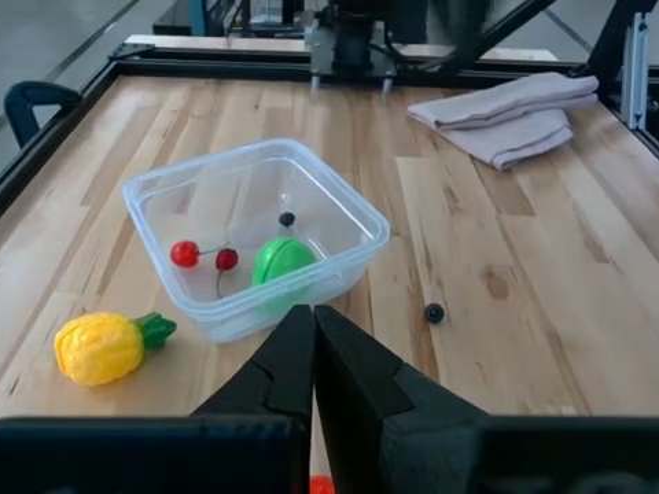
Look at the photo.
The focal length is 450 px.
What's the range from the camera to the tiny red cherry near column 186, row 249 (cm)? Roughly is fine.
39 centimetres

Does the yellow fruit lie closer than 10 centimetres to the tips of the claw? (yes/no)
No

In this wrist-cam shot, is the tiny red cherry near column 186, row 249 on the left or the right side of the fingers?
Left

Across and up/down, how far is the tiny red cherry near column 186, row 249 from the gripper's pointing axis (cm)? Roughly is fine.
9 centimetres to the left and 7 centimetres down

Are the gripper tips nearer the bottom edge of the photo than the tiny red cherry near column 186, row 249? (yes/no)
Yes

